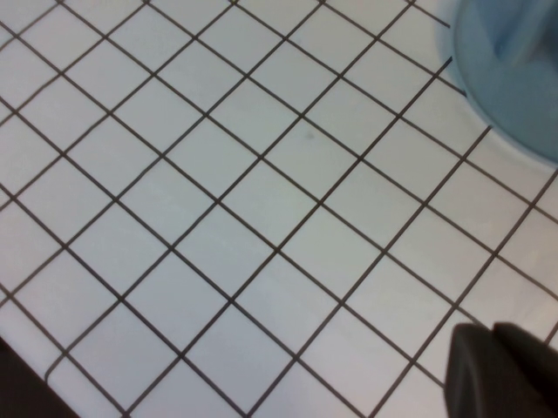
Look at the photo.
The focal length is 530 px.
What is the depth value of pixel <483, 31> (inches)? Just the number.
14.2
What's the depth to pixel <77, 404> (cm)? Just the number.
28.6
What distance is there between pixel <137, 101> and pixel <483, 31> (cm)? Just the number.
23.7
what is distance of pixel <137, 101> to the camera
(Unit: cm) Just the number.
35.4
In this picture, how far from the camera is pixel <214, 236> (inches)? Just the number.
12.5
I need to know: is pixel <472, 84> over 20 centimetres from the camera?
yes
